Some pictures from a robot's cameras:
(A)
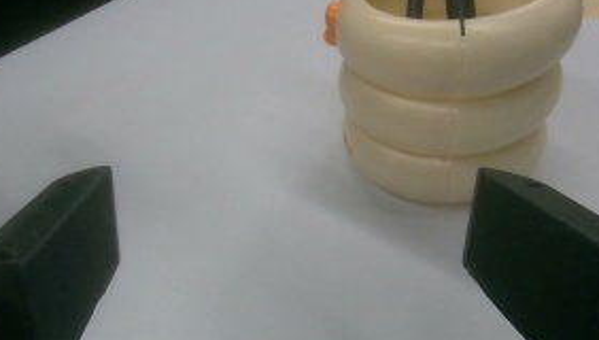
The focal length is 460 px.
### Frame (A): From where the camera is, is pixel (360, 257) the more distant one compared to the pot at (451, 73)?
Yes.

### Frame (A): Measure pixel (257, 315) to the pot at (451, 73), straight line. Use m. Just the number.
0.134

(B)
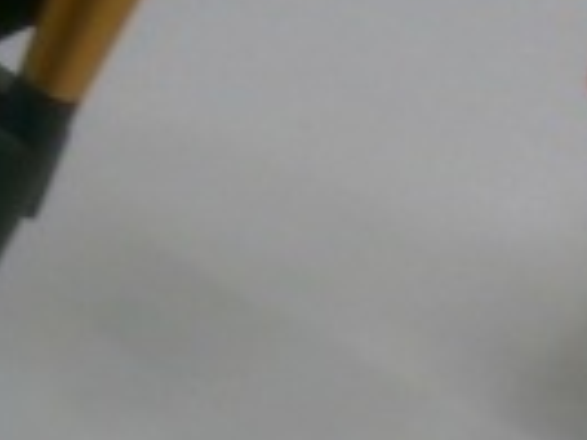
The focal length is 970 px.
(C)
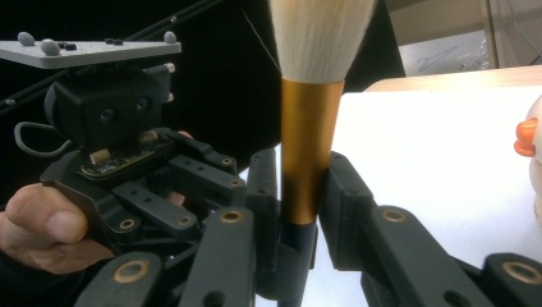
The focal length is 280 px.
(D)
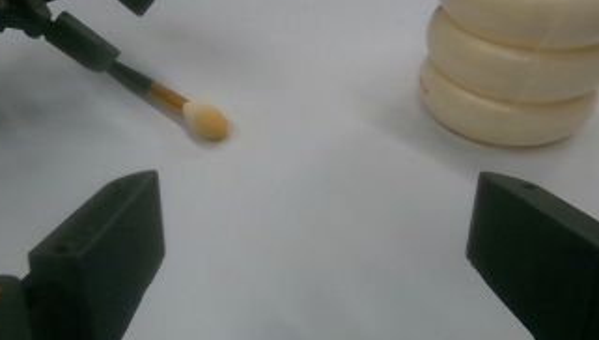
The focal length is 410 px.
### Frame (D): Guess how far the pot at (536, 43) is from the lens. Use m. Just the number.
0.200

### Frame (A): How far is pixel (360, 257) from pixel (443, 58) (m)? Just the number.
0.101

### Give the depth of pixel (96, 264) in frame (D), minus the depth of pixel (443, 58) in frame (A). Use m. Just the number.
-0.120

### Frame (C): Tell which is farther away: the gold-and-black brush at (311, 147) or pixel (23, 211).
pixel (23, 211)

